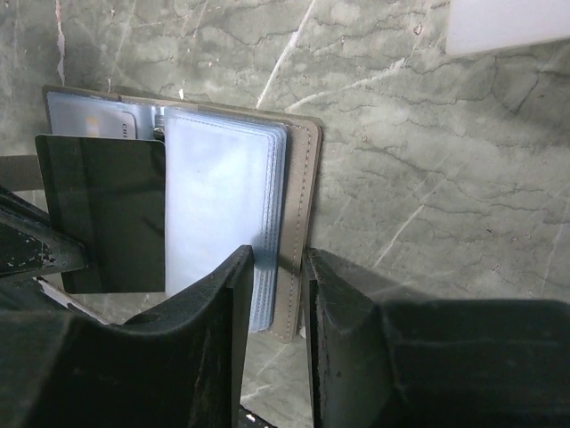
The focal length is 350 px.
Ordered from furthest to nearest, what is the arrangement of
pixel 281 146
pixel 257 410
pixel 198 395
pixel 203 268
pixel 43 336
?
pixel 257 410
pixel 203 268
pixel 281 146
pixel 198 395
pixel 43 336

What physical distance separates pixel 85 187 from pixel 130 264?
0.045m

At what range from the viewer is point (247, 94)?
0.473 ft

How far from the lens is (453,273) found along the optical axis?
128 mm

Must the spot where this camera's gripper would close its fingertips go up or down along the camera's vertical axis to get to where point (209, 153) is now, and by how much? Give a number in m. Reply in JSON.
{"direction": "up", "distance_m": 0.041}

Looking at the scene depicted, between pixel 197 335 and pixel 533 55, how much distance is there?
11.7 cm

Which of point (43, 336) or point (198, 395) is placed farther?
point (198, 395)

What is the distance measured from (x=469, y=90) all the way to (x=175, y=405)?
0.382ft

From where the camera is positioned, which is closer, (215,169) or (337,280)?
(337,280)

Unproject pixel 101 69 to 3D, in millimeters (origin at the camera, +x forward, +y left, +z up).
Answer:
(176, 96, 72)

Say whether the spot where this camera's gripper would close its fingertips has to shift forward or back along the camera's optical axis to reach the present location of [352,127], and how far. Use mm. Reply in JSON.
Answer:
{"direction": "back", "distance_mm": 20}

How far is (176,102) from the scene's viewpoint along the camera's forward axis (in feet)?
0.529

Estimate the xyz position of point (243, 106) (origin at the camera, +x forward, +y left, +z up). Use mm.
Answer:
(147, 20, 44)

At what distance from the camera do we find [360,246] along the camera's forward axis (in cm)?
14.1

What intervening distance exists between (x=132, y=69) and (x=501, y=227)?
17.2 centimetres

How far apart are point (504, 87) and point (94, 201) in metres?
0.172

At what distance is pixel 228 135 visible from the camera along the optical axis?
14.0 centimetres

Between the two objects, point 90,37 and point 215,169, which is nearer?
point 215,169

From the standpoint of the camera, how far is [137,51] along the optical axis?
0.163 metres

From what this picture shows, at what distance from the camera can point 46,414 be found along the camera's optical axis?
0.032 meters

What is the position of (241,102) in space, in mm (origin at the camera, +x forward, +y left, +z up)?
(146, 21, 45)

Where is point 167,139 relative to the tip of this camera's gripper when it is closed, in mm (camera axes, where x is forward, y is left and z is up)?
(7, 52, 49)

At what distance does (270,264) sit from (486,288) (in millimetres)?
85

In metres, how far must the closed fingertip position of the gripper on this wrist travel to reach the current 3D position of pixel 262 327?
0.045

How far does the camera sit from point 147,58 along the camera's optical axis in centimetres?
16.2

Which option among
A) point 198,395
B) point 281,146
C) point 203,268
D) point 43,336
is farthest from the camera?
point 203,268

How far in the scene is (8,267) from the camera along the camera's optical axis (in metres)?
0.160
